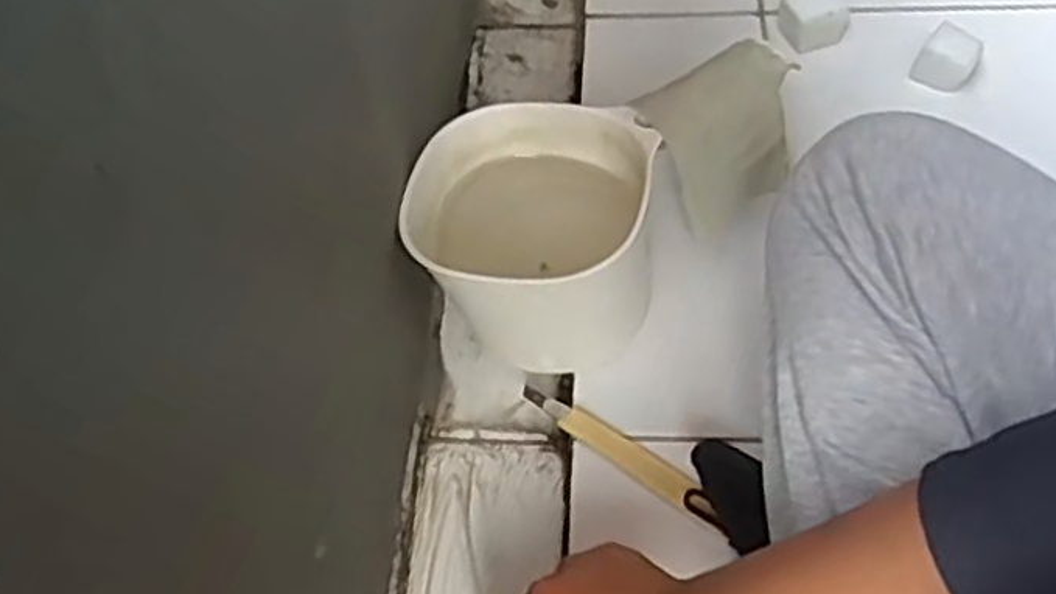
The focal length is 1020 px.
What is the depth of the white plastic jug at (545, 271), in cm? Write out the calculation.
Edges: (504, 103), (504, 403)
Real size ~ 19.2 cm
Apparent size = 403 - 103 = 300 px
Distance = focal length * real size / apparent size = 1020 * 19.2 / 300 = 65.3 cm
